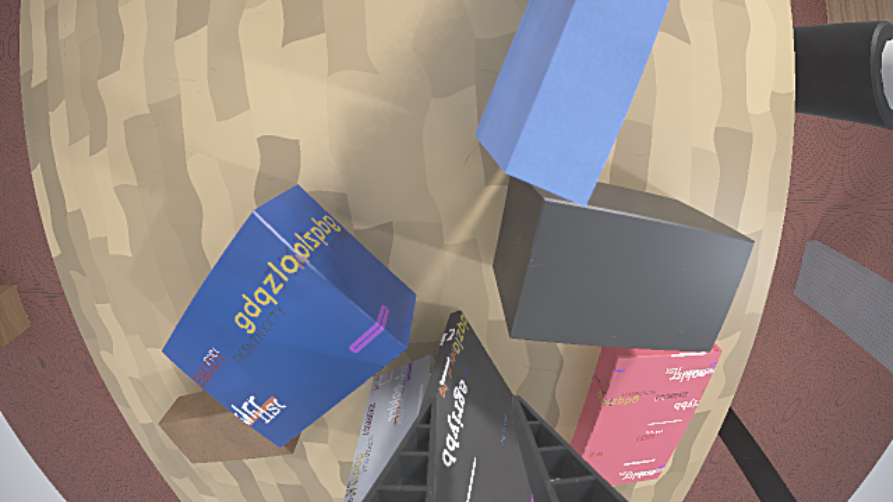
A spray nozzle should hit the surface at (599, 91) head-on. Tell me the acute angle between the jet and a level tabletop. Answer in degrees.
90
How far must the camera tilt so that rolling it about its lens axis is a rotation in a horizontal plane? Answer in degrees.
21
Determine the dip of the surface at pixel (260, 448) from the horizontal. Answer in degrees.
0
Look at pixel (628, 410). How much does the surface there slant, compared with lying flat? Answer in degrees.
0
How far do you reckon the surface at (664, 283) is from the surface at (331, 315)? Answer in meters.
0.143
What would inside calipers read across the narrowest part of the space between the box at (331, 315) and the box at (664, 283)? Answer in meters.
0.046
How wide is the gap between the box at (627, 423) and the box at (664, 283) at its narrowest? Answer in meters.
0.035
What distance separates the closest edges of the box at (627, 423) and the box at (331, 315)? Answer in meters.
0.122
